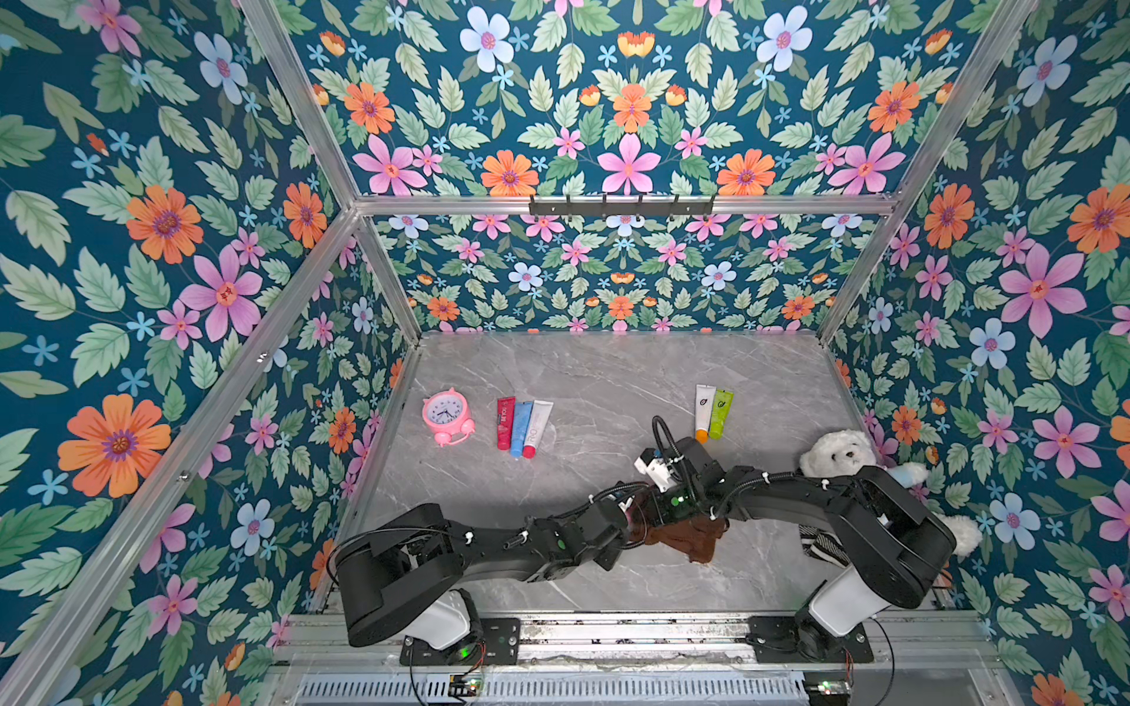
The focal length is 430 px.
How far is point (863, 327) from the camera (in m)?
1.101
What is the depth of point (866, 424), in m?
1.091
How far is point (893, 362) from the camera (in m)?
0.996
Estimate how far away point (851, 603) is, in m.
0.561
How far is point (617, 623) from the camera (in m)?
0.778
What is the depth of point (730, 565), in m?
0.835
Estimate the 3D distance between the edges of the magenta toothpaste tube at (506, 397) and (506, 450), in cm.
14.3
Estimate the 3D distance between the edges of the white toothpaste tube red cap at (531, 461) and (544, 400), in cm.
15.7
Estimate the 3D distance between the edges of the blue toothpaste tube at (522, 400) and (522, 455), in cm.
14.7
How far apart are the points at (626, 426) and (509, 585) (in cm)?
42.1
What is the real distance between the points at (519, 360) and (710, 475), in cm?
62.6
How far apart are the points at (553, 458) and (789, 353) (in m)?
0.705
